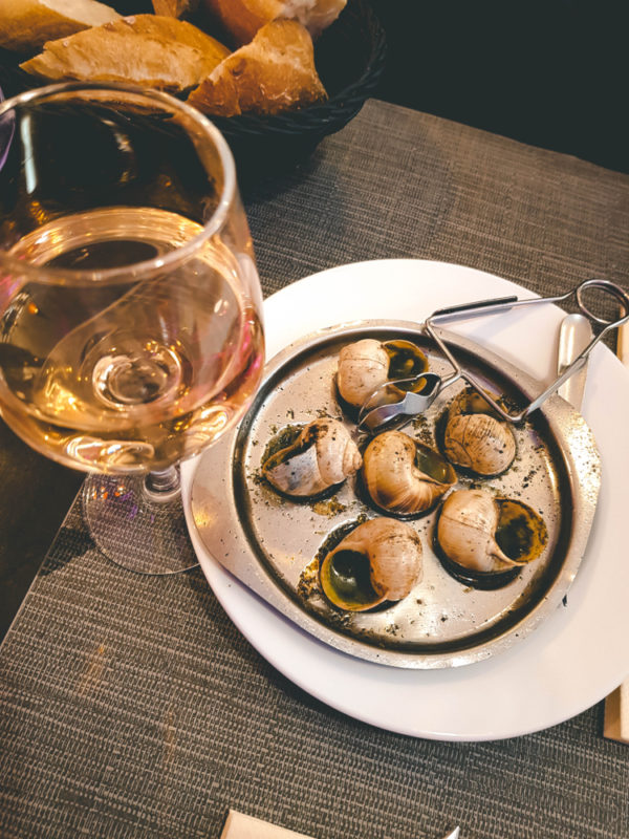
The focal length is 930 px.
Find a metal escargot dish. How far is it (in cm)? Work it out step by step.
Position in the image: (399, 503)
Endpoints: (198, 466), (585, 541)
Apparent size = √((585 - 198)² + (541 - 466)²) = 394 px
True size ≈ 15.1 cm
Distance = focal length · true size / apparent size = 930 · 15.1 / 394 = 35.6 cm
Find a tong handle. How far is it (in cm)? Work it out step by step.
Position in the image: (474, 307)
Endpoints: (430, 317), (517, 300)
Apparent size = √((517 - 430)² + (317 - 300)²) = 89 px
True size ≈ 3.9 cm
Distance = focal length · true size / apparent size = 930 · 3.9 / 89 = 40.8 cm
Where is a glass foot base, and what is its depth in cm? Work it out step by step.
Position in the image: (137, 525)
Endpoints: (84, 483), (192, 567)
Apparent size = √((192 - 84)² + (567 - 483)²) = 137 px
True size ≈ 5.5 cm
Distance = focal length · true size / apparent size = 930 · 5.5 / 137 = 37.3 cm
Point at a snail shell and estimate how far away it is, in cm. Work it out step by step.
Position in the image: (489, 531)
Endpoints: (438, 521), (546, 541)
Apparent size = √((546 - 438)² + (541 - 521)²) = 110 px
True size ≈ 4.1 cm
Distance = focal length · true size / apparent size = 930 · 4.1 / 110 = 34.7 cm
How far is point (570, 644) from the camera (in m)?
0.342
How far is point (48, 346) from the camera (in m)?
0.304
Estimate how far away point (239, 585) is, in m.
0.340
